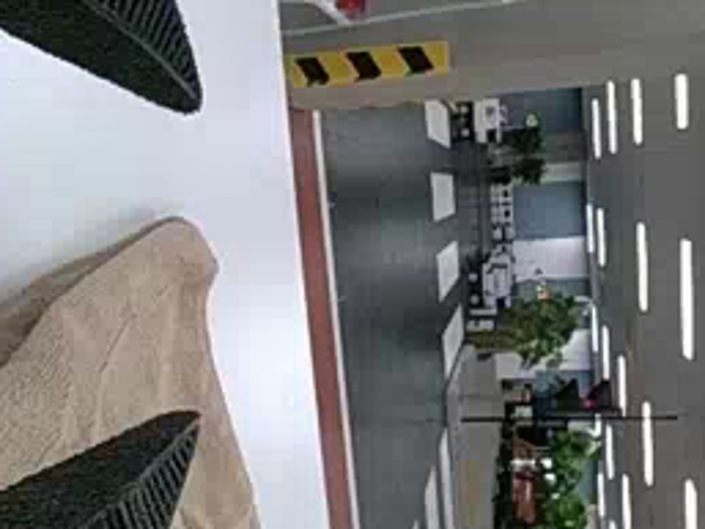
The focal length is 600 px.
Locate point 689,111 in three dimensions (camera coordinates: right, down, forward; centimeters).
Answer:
(338.0, -155.0, 553.2)

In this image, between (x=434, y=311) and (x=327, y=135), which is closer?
(x=327, y=135)

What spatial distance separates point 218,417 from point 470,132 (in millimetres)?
8732

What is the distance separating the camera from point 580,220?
8.479 metres

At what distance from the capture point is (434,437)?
588.3cm

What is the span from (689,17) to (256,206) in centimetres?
186.7

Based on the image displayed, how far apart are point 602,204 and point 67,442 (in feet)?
27.631

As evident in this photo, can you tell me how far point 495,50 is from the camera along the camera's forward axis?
1995 mm

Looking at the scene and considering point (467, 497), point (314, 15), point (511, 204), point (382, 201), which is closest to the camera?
point (314, 15)

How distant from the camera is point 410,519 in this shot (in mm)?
4634

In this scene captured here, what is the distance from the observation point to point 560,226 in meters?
8.575

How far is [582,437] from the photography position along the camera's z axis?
9.828 meters

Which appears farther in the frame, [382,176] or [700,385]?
[700,385]

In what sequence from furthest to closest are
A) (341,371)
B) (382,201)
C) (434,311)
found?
(434,311), (382,201), (341,371)

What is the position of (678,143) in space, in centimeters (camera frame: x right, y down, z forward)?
(351.5, -130.9, 597.0)

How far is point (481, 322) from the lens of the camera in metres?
8.729

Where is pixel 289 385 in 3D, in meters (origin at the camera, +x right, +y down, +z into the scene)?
(-0.057, 0.114, 0.575)

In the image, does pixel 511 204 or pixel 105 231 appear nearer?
pixel 105 231

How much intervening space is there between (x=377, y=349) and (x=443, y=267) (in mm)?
3233

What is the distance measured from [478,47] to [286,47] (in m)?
0.688

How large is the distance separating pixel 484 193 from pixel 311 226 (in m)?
6.403

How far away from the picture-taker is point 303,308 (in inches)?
24.16

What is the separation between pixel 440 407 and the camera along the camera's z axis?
622.1 centimetres
